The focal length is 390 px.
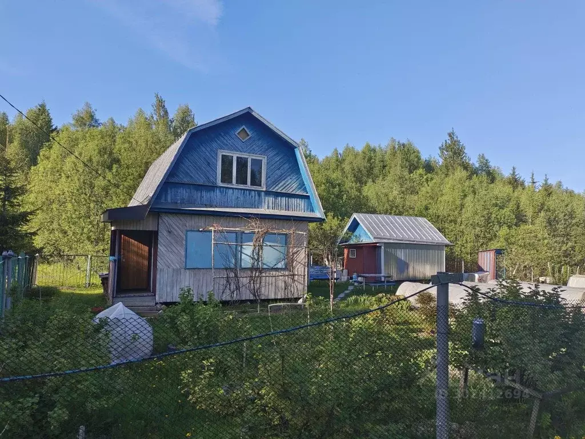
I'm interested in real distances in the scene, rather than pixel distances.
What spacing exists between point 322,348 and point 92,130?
32167mm

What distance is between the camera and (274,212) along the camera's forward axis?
40.9 feet

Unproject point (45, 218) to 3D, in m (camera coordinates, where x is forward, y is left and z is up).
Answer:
(23.84, 15.05, 0.09)

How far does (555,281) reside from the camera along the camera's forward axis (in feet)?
73.7

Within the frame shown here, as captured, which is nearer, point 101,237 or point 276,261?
point 276,261

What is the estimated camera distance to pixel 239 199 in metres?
12.2

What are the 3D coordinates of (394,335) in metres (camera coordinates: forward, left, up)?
(3.54, -0.92, -1.05)

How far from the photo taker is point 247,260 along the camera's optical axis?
12.0 m

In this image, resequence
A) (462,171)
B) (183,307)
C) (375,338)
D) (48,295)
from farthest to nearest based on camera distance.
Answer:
(462,171) > (48,295) > (183,307) > (375,338)

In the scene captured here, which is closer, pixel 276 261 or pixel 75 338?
pixel 75 338

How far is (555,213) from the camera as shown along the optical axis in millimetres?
28062

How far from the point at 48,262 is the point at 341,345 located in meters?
19.0

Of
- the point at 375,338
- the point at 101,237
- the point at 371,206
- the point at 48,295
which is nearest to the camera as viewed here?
the point at 375,338

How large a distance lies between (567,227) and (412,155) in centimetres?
2750

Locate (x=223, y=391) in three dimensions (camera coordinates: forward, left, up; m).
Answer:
(3.33, 0.58, -1.46)

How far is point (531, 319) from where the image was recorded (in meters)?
3.78

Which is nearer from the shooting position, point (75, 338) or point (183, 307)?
point (75, 338)

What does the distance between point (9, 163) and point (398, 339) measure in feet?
50.3

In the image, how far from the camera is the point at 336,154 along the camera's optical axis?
58.2 meters

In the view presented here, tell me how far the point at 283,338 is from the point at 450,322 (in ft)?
6.67

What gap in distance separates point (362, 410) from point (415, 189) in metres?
42.6

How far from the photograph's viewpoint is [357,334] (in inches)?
136

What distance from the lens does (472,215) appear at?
1229 inches
